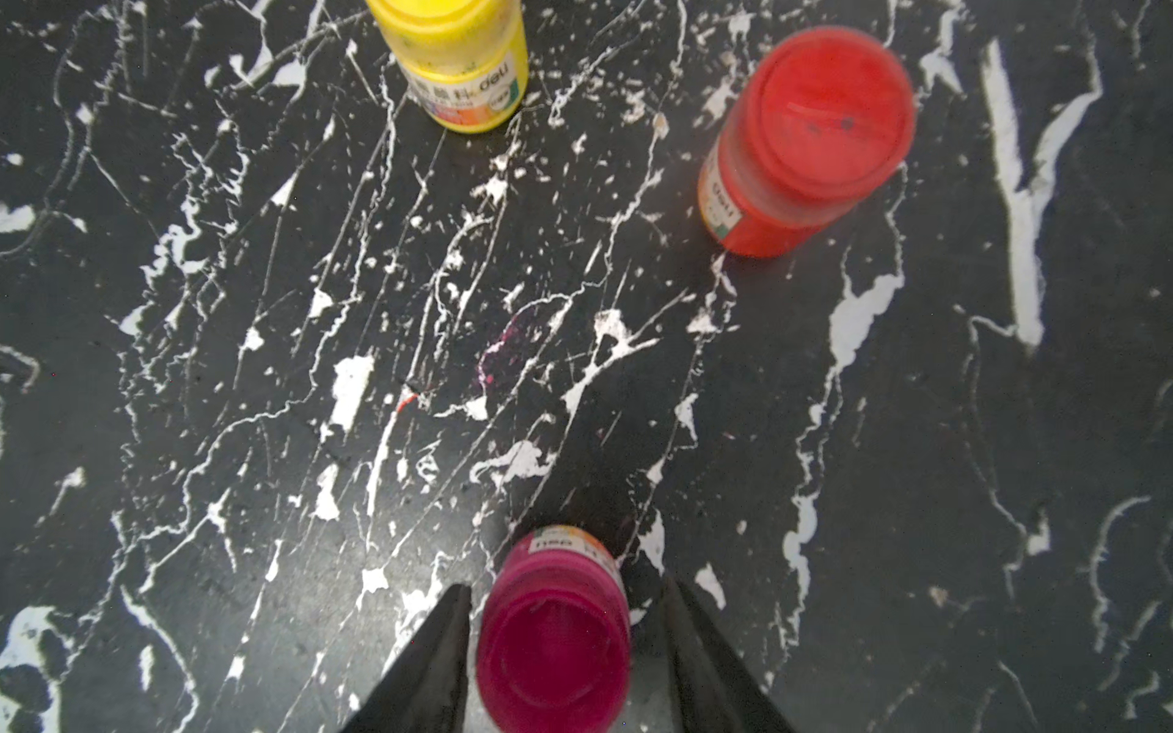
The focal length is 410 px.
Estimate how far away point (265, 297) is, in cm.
11.6
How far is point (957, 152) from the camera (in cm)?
11.4
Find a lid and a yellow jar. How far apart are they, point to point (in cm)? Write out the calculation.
Lid: at (828, 113), depth ≈ 8.1 cm
Yellow jar: at (458, 41), depth ≈ 8.8 cm
Offset across the image ≈ 7.7 cm
Depth offset = 8.8 − 8.1 = 0.7 cm
Distance = √(offset across the image² + depth offset²) = √(7.7² + 0.7²) = 7.7 cm
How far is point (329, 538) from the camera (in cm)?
11.3
